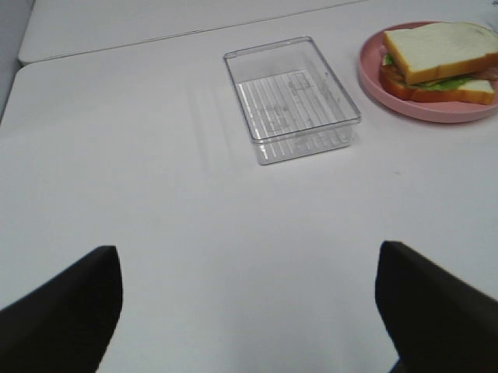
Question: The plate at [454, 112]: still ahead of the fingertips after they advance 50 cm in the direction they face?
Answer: no

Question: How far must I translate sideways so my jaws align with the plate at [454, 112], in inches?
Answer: right: 10 in

